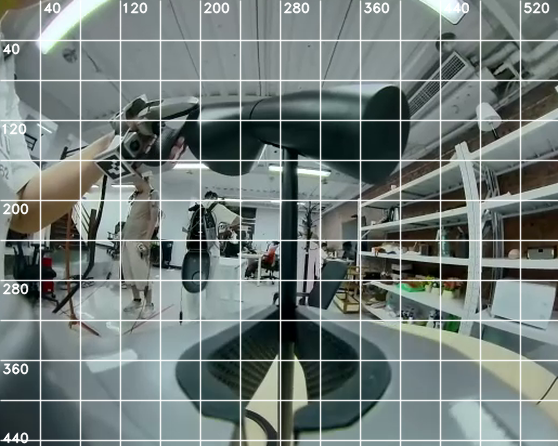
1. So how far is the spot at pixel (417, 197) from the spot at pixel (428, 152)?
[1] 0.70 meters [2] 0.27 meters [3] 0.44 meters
1
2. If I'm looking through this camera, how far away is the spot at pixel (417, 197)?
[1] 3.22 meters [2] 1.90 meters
2
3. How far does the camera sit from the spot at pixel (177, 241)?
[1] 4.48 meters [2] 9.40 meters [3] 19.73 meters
1
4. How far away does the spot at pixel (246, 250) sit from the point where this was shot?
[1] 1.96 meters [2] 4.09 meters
2
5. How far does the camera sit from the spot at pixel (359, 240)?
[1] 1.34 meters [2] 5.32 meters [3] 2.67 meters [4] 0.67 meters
3
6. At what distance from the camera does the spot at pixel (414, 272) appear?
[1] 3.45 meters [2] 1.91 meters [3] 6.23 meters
2
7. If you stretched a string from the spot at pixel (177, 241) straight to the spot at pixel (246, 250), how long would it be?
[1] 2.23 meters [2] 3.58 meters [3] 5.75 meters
1
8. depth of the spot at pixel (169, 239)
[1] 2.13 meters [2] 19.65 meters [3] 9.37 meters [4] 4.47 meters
4
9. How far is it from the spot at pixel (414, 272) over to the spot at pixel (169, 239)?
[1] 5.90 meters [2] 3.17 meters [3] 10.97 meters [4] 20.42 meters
1
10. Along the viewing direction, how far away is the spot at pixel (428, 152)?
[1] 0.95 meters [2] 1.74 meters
2
